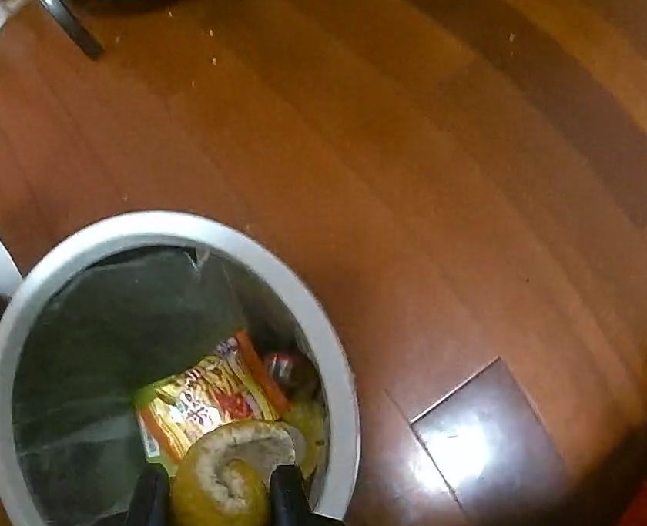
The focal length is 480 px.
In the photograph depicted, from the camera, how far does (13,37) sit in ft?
2.488

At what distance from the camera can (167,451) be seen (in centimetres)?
35.3

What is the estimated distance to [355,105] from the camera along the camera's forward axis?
57.4cm

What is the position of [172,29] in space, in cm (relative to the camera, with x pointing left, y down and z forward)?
(21.1, -37.8, 66.1)

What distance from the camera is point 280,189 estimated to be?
56.0 cm

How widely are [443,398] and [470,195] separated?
0.225 meters

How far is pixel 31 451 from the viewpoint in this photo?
0.265m

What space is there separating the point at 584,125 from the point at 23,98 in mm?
873

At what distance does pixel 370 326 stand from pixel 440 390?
10.0 cm

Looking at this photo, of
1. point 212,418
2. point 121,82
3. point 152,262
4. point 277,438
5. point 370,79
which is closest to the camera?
point 277,438

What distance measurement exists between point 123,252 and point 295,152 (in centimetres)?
33.3

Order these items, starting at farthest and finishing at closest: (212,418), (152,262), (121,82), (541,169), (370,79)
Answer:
(121,82) → (370,79) → (541,169) → (212,418) → (152,262)

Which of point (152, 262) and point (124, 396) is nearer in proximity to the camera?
point (152, 262)

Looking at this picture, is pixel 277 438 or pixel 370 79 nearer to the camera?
pixel 277 438

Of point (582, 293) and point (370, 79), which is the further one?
point (370, 79)

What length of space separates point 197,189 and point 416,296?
0.965ft

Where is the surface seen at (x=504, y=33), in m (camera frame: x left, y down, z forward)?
(-0.261, -0.322, 0.571)

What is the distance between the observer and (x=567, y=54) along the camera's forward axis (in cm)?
55.1

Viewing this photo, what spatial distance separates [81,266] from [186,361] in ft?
0.602

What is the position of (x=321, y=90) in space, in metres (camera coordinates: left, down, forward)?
(-0.006, -0.222, 0.587)

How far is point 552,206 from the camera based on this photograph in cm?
50.6

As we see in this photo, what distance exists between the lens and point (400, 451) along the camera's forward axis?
18.33 inches

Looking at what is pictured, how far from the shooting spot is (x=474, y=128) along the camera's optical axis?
1.780ft
